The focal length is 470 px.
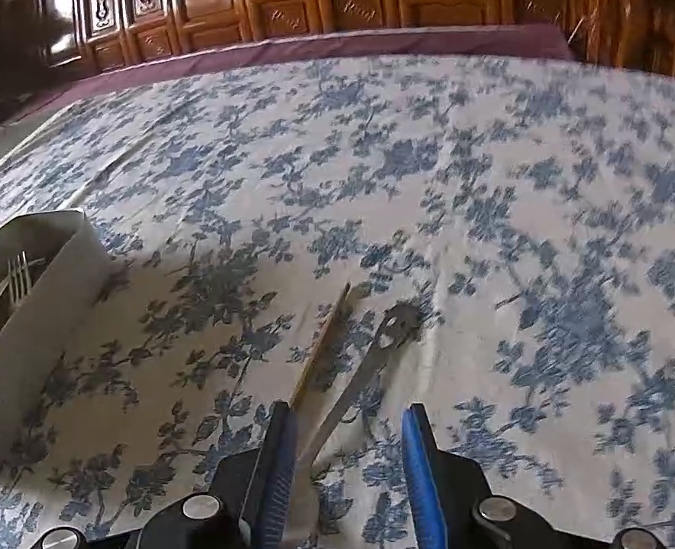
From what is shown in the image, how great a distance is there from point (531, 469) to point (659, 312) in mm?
134

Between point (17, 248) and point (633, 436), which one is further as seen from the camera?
point (17, 248)

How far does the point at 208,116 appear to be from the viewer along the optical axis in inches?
21.60

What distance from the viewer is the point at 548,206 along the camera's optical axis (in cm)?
31.9

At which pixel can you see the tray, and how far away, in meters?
(24, 369), 0.252 meters

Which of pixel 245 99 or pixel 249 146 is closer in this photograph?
pixel 249 146

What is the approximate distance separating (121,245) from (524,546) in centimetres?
38.6

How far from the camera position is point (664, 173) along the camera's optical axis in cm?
33.2

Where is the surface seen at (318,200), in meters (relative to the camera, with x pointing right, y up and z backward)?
(-0.015, 0.058, -0.366)

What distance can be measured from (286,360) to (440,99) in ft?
1.152

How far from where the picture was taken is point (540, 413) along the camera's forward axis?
20.7 cm

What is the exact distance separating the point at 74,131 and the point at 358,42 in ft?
2.280

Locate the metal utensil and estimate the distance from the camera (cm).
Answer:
(375, 369), 24.4 cm

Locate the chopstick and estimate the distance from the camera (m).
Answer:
[314, 353], 0.256 m

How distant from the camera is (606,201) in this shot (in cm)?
31.5

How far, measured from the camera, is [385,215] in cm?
33.8

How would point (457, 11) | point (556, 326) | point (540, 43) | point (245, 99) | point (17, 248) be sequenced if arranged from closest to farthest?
point (556, 326) → point (17, 248) → point (245, 99) → point (540, 43) → point (457, 11)

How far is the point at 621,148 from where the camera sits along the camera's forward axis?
367 millimetres

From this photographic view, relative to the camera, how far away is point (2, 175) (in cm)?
60.3

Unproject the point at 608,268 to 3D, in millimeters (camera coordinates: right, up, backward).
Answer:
(173, 6, -266)
